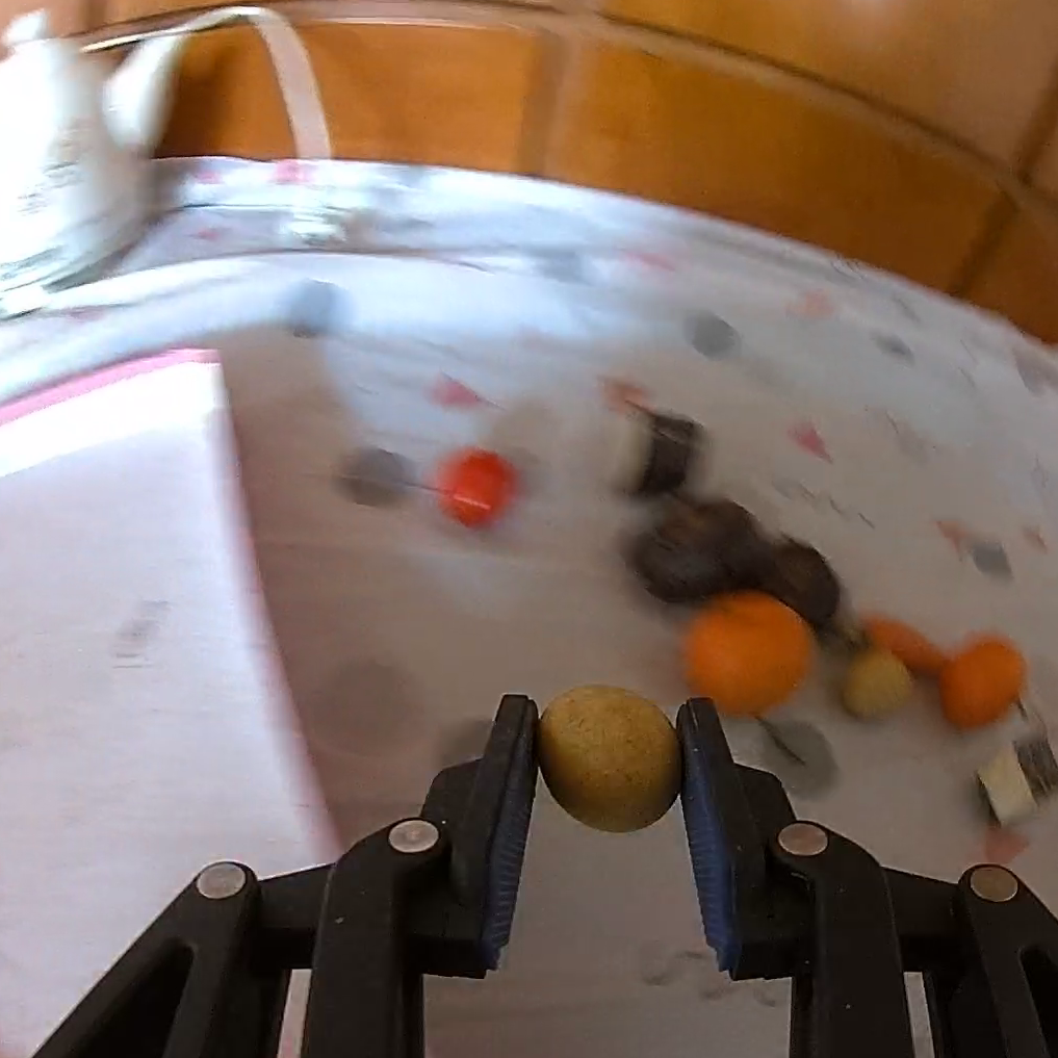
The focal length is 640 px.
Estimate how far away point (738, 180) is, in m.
0.420
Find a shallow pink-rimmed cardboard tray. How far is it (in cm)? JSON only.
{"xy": [97, 688], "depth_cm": 15.1}
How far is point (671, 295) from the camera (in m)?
0.350
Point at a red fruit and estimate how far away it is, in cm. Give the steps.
Location: (479, 482)
Opposite edges: (457, 522), (491, 452)
Apparent span = sqrt((491 - 457)^2 + (522 - 452)^2) = 78 px
Actual span ≈ 2.8 cm
Depth = focal length * actual span / apparent span = 640 * 2.8 / 78 = 23.0 cm
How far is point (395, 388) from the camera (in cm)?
27.1
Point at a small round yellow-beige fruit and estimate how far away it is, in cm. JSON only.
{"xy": [611, 768], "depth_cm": 10.2}
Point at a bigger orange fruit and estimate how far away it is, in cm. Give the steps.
Location: (744, 646)
Opposite edges: (695, 619), (797, 688)
Apparent span = sqrt((797 - 695)^2 + (688 - 619)^2) = 123 px
Actual span ≈ 4.0 cm
Depth = focal length * actual span / apparent span = 640 * 4.0 / 123 = 20.8 cm
